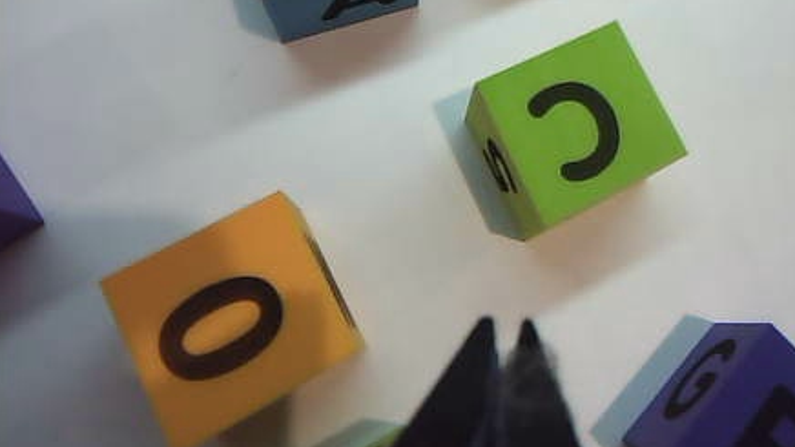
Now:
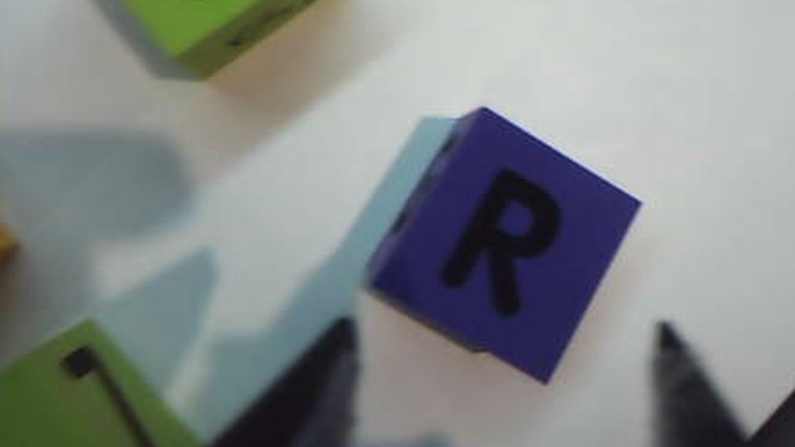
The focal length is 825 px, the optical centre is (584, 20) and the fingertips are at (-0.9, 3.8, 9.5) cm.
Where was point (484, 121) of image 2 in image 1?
[770, 337]
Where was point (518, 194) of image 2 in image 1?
[790, 411]
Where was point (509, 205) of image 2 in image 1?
[781, 419]
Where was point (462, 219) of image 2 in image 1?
[742, 423]
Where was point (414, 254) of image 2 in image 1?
[697, 443]
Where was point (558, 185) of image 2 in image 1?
out of view
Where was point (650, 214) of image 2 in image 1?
out of view
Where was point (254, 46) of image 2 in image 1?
[565, 221]
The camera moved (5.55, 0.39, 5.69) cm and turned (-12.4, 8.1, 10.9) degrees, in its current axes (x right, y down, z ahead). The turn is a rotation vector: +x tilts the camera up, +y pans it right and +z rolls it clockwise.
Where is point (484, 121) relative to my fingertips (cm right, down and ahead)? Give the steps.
In image 1: (770, 337)
Lens distortion: small
Corrected for the turn = (770, 337) rotated by (12.4, -8.1, -10.9) degrees = (680, 114)
Parallax in x = 680 - 484 = 196 px
Pixels from centre = 680 - 584 = 96 px
Depth = (focal length × move right - pixels from centre × move ahead) / parallax = (825 × 5.55 - 96 × 5.69) / 196 = (4578.75 - 546.24) / 196 = 4032.51 / 196 = 20.6 cm
Right of the camera = (x - centre x) × depth / focal length = (484 - 584) × 20.6 / 825 = -2.5 cm
Down from the camera = (y - centre y) × depth / focal length = (121 - 20) × 20.6 / 825 = 2.5 cm
From the fingertips = (right, down, depth) - fingertips = (-2.5, 2.5, 20.6) - (-0.9, 3.8, 9.5) = (-1.6, -1.3, 11.1) cm
Between the fingers? no
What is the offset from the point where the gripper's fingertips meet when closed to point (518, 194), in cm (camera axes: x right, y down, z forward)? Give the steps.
In image 1: (790, 411)
Lens distortion: small
Corrected for the turn = (790, 411) rotated by (12.4, -8.1, -10.9) degrees = (707, 173)
Parallax in x = 707 - 518 = 189 px
Pixels from centre = 707 - 584 = 123 px
Depth = (focal length × move right - pixels from centre × move ahead) / parallax = (825 × 5.55 - 123 × 5.69) / 189 = (4578.75 - 699.87) / 189 = 3878.88 / 189 = 20.5 cm
Right of the camera = (x - centre x) × depth / focal length = (518 - 584) × 20.5 / 825 = -1.6 cm
Down from the camera = (y - centre y) × depth / focal length = (194 - 20) × 20.5 / 825 = 4.3 cm
From the fingertips = (right, down, depth) - fingertips = (-1.6, 4.3, 20.5) - (-0.9, 3.8, 9.5) = (-0.7, 0.5, 11.0) cm
Between the fingers? no
